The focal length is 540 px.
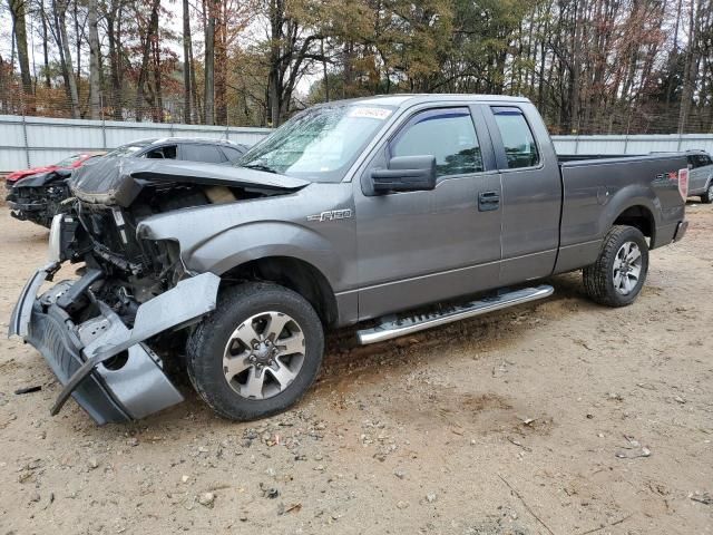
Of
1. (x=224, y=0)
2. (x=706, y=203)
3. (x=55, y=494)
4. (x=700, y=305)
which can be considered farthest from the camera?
(x=224, y=0)

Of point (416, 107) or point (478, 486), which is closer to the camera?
point (478, 486)

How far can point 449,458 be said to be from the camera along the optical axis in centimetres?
288

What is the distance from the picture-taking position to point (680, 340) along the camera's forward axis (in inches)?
178

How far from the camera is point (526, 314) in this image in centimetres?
518

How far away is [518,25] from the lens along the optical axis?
105 feet

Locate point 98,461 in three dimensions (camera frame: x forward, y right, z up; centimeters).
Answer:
(286, -135, -102)

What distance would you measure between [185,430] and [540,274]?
304cm

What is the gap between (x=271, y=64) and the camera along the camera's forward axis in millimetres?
27734

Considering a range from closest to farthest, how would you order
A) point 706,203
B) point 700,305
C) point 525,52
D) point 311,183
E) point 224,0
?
point 311,183 < point 700,305 < point 706,203 < point 224,0 < point 525,52

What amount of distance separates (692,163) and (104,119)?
18.4 m

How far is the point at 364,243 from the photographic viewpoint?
3.47 metres

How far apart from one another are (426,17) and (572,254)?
84.0ft

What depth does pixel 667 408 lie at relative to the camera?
11.2ft

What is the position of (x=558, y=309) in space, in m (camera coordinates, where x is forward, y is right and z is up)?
(5.32, 1.98, -0.41)

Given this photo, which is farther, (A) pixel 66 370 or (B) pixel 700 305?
(B) pixel 700 305

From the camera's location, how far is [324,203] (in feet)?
10.8

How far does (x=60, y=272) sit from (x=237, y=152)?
3639 mm

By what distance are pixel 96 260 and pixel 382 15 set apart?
983 inches

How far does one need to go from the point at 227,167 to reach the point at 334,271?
93 cm

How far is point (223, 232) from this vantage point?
9.86ft

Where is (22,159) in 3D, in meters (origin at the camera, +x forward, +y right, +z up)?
(16.08, -9.86, 3.18)

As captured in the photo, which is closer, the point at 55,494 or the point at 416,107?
the point at 55,494
